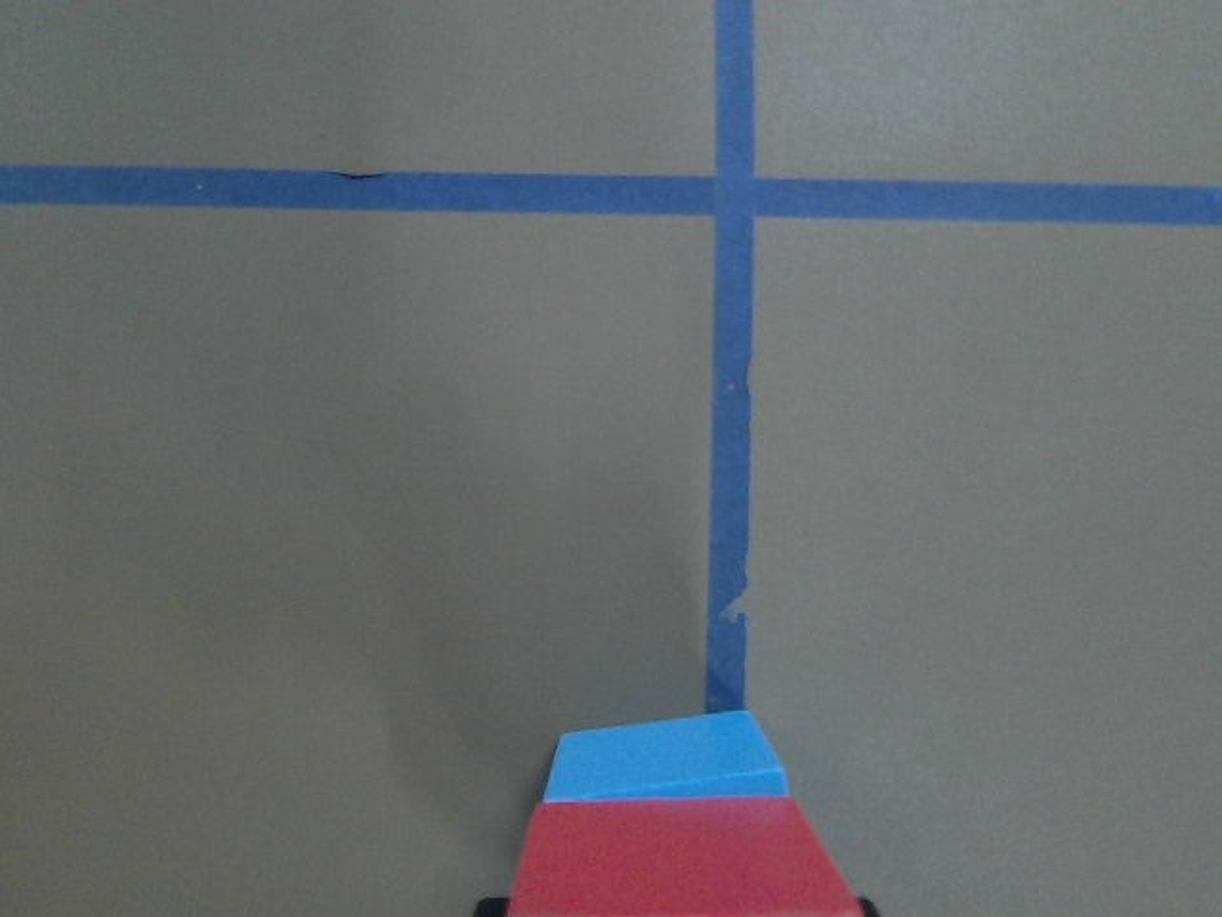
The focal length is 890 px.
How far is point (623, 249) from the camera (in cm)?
22.8
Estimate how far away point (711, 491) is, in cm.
22.6
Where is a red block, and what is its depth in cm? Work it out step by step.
Pixel: (736, 854)
Endpoints: (524, 856), (827, 856)
Size in the image = 827 - 524 = 303 px
Actual size ≈ 5.0 cm
Distance from the camera = focal length · actual size / size in the image = 890 · 5.0 / 303 = 14.7 cm
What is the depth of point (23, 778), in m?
0.224
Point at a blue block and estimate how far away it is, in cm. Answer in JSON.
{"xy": [722, 765], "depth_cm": 18.0}
